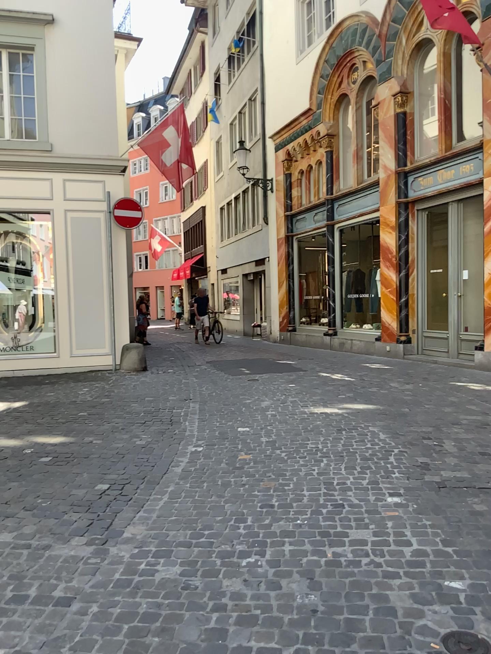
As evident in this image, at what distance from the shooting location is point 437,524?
10.0 ft

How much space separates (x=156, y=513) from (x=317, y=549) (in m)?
1.10

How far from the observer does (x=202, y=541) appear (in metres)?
2.95

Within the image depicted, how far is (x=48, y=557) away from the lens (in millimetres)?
2828

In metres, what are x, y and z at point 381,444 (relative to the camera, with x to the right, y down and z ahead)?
(1.13, 1.01, 4.59)

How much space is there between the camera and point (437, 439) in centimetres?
467

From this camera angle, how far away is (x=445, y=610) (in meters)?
2.25

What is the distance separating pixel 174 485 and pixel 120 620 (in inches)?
64.1

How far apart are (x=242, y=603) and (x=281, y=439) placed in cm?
256

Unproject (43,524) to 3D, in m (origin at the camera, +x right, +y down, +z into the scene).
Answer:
(-1.21, 1.19, 3.26)

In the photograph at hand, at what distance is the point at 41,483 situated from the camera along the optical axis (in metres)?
3.95

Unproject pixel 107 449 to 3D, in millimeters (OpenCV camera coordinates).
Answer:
(-1206, 1081, 4719)

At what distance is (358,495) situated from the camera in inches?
138

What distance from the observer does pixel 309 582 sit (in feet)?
8.14

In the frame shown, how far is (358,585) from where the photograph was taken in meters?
2.45
